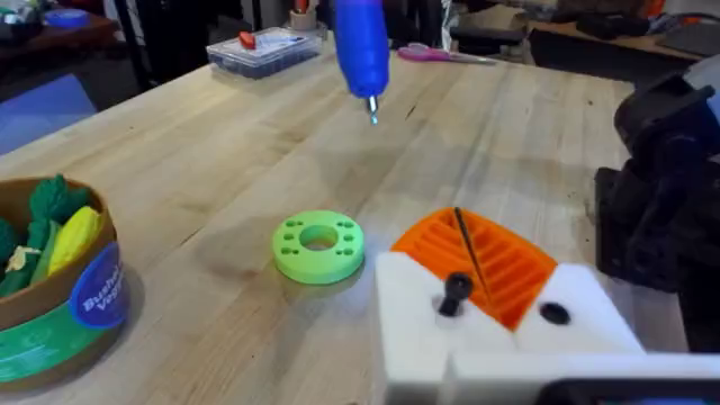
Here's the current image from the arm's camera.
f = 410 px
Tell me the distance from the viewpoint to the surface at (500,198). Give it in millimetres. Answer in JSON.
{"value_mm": 492}
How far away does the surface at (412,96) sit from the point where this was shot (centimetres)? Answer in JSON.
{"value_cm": 72.3}
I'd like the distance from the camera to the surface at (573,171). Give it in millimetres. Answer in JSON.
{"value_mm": 549}
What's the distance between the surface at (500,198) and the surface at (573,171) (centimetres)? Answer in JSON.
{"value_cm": 13.6}
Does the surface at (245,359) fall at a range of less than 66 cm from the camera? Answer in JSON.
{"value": true}
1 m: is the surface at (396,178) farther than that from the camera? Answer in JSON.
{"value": false}
